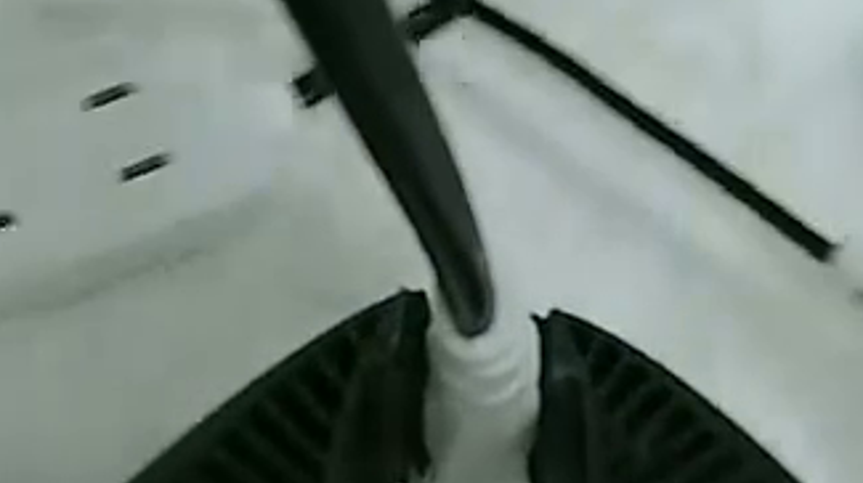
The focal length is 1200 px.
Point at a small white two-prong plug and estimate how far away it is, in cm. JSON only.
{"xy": [468, 460], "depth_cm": 12.3}
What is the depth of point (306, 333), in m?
0.19
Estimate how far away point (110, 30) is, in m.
0.21
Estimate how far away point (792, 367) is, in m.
0.19
